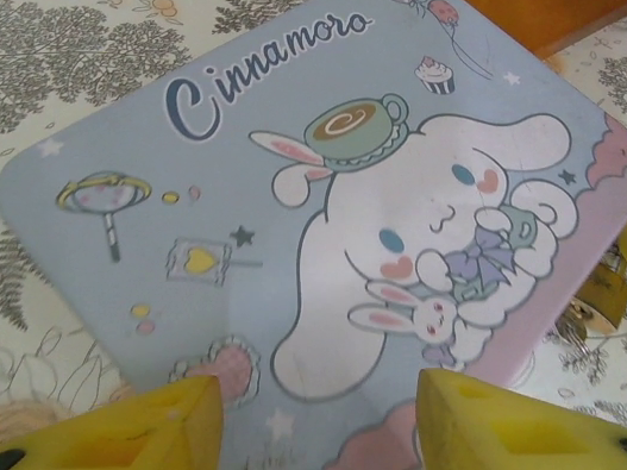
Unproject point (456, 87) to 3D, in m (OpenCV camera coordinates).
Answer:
(0.048, -0.050, 0.156)

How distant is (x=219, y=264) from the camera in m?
0.12

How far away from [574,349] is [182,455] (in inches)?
7.54

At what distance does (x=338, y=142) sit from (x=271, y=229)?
36 mm

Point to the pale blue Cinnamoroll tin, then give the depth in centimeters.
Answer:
[319, 213], 12.6 centimeters

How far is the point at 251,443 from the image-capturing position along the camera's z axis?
9.9 centimetres

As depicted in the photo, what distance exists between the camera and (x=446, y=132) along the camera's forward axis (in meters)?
0.15

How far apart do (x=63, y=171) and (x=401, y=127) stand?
97 millimetres

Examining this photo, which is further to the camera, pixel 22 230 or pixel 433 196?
pixel 433 196

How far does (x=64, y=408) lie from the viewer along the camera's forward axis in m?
0.16

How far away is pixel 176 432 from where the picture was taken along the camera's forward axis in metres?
0.07

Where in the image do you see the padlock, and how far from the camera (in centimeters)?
[604, 292], 20.2 centimeters

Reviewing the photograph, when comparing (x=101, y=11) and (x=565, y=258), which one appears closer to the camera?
(x=565, y=258)

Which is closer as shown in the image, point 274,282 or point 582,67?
point 274,282

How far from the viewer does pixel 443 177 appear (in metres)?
0.14

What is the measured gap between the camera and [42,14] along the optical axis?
9.37 inches

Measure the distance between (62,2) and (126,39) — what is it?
4.3cm

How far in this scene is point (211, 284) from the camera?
113 millimetres

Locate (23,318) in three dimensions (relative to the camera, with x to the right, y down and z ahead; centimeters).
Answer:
(-10.8, 3.1, 17.2)
